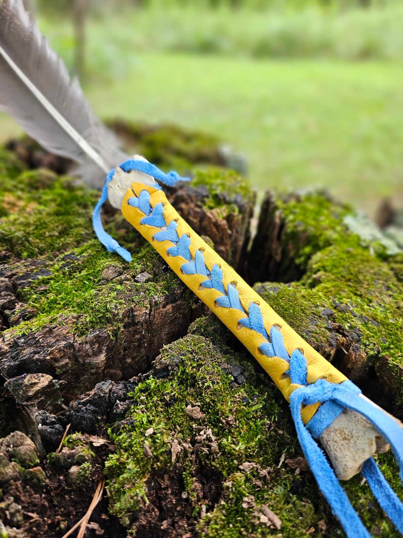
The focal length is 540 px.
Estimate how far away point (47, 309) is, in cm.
21.8
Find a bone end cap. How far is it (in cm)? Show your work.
Position in the image: (126, 182)
Edge pixels: (108, 198), (147, 161)
Apparent size = sqrt((147 - 108)^2 + (198 - 161)^2) = 54 px
Real size ≈ 2.4 cm
Depth = focal length * real size / apparent size = 540 * 2.4 / 54 = 24.0 cm
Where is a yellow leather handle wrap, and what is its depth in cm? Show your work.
Position in the image: (244, 296)
Edge pixels: (128, 191), (318, 405)
Apparent size = sqrt((318 - 128)^2 + (405 - 191)^2) = 286 px
Real size ≈ 11.4 cm
Depth = focal length * real size / apparent size = 540 * 11.4 / 286 = 21.5 cm
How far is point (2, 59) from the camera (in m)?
0.276
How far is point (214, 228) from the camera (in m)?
0.267
